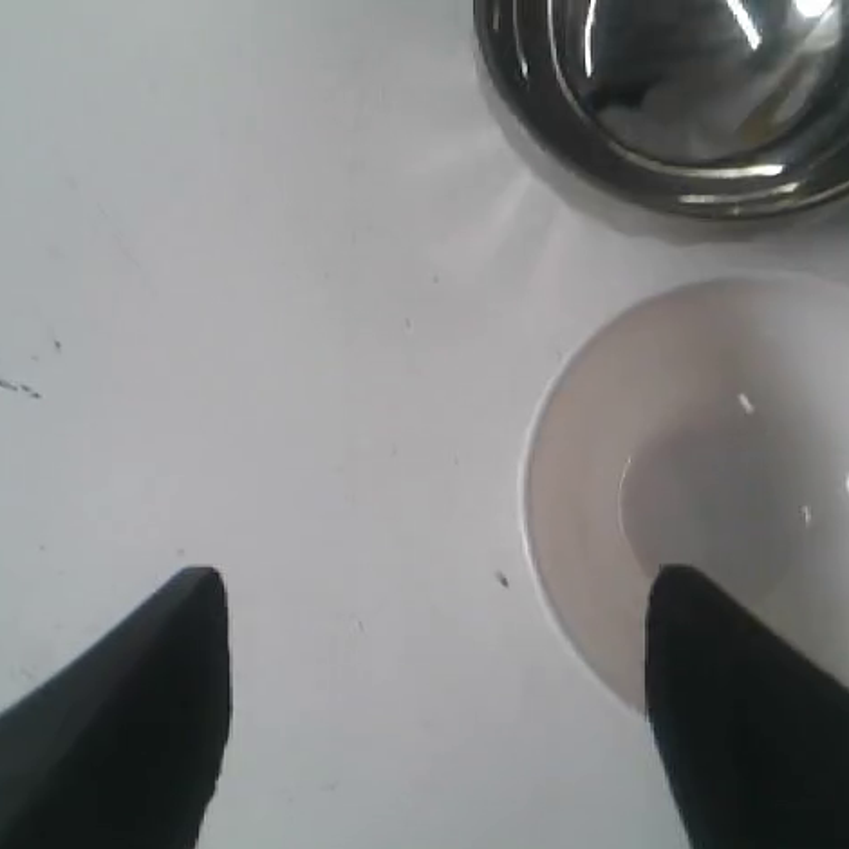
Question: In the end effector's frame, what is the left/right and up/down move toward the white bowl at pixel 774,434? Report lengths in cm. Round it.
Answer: Right 10cm, down 3cm

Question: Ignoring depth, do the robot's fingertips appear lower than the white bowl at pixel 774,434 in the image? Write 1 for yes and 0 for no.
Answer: 1

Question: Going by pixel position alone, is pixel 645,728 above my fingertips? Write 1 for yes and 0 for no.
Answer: 0

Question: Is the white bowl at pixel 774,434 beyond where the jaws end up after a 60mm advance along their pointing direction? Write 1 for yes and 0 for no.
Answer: 1

